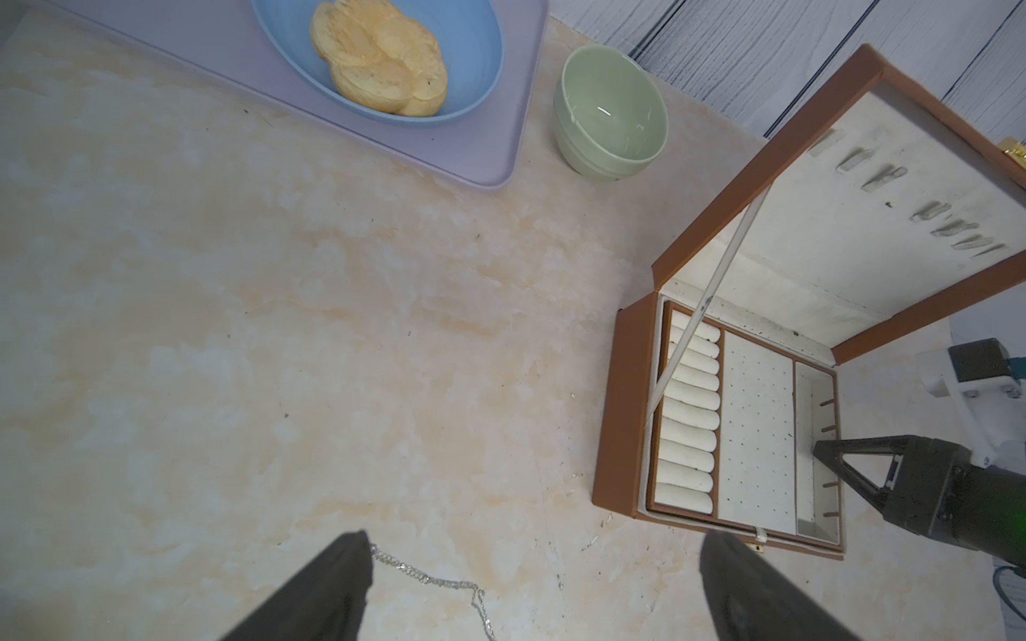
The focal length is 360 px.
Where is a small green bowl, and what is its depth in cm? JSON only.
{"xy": [611, 110], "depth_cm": 36.7}
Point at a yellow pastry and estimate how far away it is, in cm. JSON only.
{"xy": [379, 49], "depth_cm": 27.9}
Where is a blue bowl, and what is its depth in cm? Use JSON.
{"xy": [461, 23], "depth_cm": 34.3}
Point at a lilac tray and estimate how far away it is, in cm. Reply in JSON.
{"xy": [208, 34], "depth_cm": 26.8}
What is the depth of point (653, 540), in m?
0.32
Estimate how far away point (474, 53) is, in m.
0.34
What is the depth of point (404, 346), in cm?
27.6
